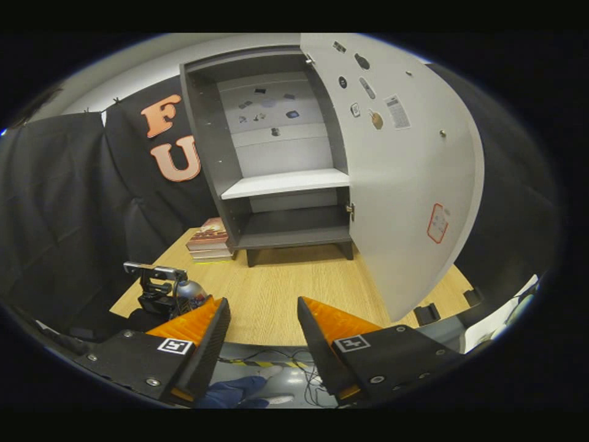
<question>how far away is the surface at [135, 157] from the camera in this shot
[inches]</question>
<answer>27.5 inches.</answer>
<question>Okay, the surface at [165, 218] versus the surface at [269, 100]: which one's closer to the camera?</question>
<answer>The surface at [269, 100].</answer>
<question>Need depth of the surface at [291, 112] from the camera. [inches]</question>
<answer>26.6 inches.</answer>
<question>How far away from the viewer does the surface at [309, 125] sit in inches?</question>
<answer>28.3 inches.</answer>
